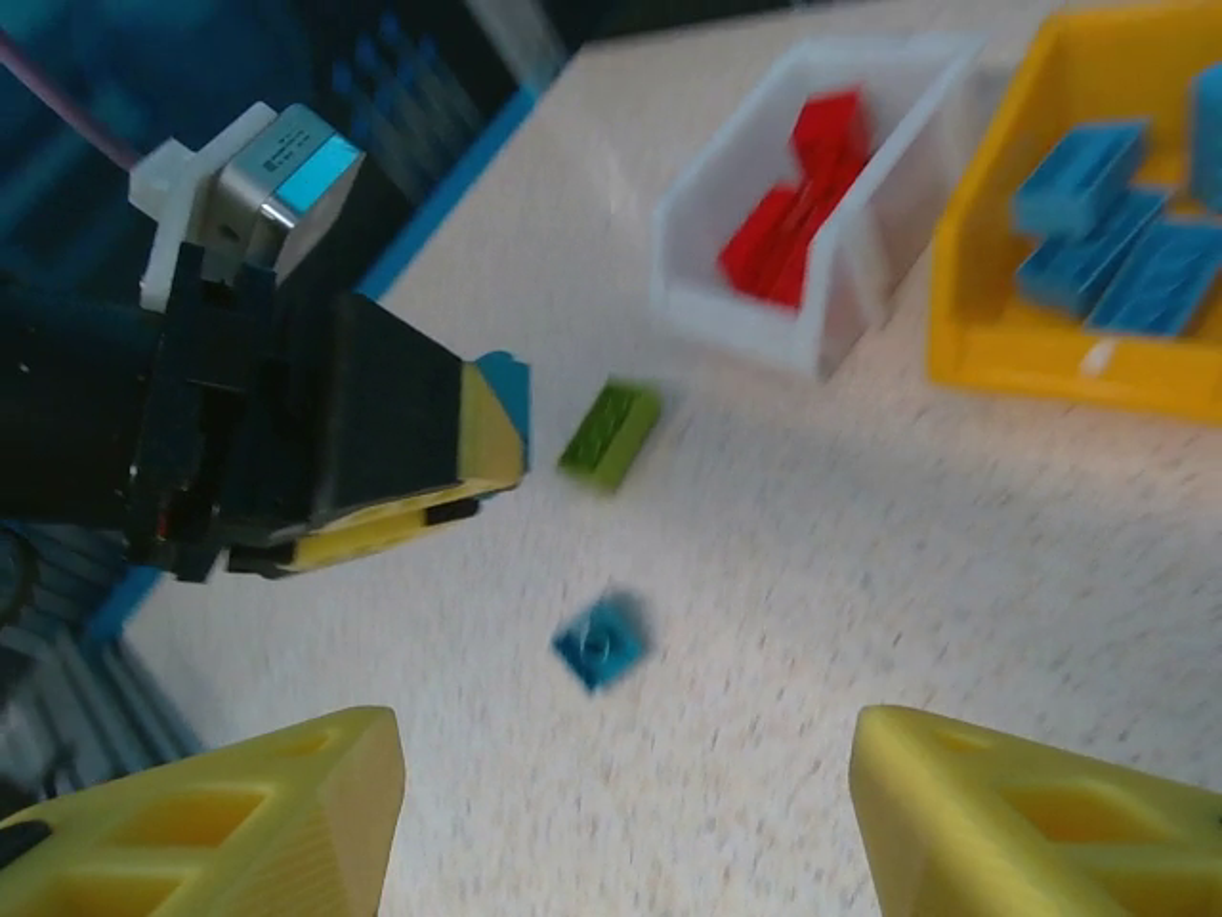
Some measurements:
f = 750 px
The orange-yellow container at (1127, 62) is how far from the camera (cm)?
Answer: Roughly 33.2 cm
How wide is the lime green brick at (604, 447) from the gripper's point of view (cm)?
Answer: Roughly 3.8 cm
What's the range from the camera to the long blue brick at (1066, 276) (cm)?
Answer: Roughly 32.6 cm
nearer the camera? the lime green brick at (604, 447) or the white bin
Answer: The white bin
